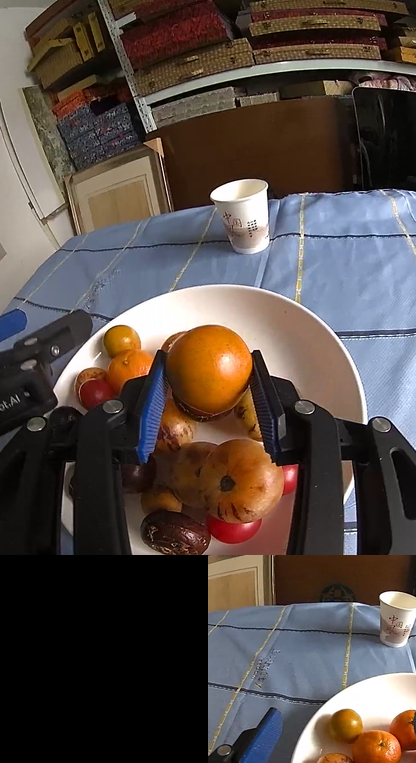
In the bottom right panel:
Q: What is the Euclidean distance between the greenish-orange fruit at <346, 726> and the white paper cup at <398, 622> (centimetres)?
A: 19.9 cm
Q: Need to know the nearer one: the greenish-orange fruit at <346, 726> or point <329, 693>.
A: The greenish-orange fruit at <346, 726>
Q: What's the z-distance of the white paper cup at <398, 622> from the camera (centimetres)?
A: 29.4 cm
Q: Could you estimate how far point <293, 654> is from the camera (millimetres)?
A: 340 mm
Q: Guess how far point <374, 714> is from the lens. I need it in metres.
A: 0.221 m
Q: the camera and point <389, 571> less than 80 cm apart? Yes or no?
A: No
